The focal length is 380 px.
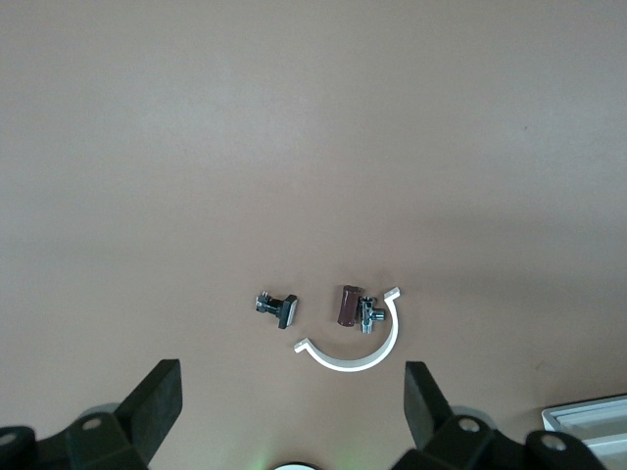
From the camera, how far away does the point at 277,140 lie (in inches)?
22.96

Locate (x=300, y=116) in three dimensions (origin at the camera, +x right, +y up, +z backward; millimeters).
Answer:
(-25, 186, -573)

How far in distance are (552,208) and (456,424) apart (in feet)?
1.864

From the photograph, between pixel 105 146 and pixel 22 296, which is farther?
pixel 22 296

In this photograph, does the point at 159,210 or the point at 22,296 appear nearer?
the point at 159,210

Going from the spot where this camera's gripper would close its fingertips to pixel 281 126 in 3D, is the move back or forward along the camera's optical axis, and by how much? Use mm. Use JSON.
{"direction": "forward", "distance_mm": 414}

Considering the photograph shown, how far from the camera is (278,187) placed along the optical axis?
598 mm

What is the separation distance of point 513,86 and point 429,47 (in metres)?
0.133

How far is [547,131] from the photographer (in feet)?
1.796

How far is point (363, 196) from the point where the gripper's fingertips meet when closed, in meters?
0.452

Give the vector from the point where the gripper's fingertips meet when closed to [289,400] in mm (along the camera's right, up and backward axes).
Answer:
(-38, -225, -508)

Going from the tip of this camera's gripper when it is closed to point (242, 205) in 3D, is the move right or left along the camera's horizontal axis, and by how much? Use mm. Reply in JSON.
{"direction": "left", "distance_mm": 108}

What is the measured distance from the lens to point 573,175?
0.556 m

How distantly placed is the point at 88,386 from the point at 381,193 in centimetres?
64.0

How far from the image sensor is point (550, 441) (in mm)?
96

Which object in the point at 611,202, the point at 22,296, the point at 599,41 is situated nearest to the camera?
the point at 599,41

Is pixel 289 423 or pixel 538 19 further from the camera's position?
pixel 289 423

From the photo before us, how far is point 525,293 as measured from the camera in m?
0.598

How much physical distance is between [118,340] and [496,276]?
0.657 metres

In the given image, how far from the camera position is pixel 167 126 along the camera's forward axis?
1.945 ft

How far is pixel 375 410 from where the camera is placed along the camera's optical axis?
662 mm

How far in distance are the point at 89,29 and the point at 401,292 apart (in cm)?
63.2

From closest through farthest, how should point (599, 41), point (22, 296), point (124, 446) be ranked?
point (124, 446)
point (599, 41)
point (22, 296)

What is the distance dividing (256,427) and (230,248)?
33.7cm

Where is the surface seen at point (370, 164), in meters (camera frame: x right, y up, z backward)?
(0.082, 0.114, -0.578)

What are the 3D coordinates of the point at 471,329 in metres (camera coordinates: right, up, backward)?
(0.253, -0.147, -0.617)

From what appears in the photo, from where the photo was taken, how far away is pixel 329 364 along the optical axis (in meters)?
0.629
